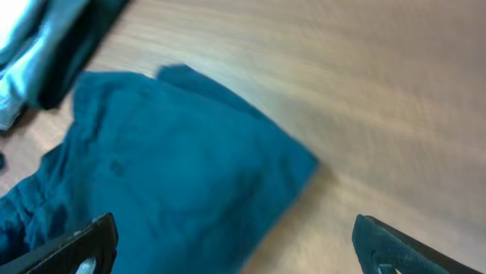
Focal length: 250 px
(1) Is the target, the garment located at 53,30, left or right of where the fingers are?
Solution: left
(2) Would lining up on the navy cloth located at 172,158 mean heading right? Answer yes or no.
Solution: no
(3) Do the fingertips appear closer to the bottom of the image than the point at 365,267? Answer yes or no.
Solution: no
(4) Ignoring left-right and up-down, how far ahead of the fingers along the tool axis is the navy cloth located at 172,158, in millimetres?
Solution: about 108 mm
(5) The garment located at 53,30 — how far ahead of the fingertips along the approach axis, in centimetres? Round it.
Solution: about 32 cm
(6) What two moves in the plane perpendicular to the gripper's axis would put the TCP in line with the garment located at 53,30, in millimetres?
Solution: 276 mm to the left, 64 mm up
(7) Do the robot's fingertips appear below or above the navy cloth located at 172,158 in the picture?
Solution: below
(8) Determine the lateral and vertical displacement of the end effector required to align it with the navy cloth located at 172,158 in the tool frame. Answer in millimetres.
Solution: 57 mm to the left, 32 mm down
